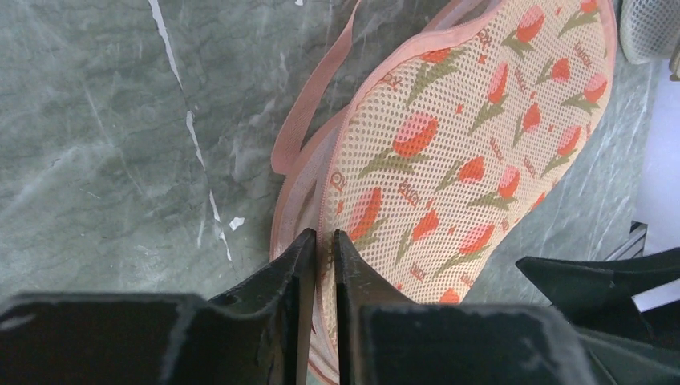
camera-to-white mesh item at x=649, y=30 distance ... 0.351m.
